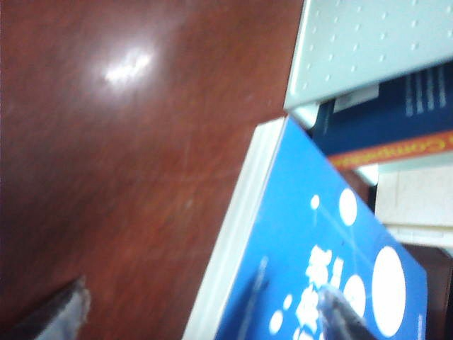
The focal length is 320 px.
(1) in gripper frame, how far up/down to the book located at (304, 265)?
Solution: The gripper's vertical error to the book located at (304, 265), expressed in its own frame, is 4.2 centimetres down.
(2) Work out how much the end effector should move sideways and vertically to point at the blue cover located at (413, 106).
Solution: That's 10.1 centimetres to the right and 2.7 centimetres up.
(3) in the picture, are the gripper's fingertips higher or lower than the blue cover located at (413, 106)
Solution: The gripper's fingertips are lower in the picture.
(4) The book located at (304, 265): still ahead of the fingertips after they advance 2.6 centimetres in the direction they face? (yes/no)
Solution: Yes
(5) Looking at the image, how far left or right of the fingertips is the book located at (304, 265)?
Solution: It's 4.5 centimetres to the right.
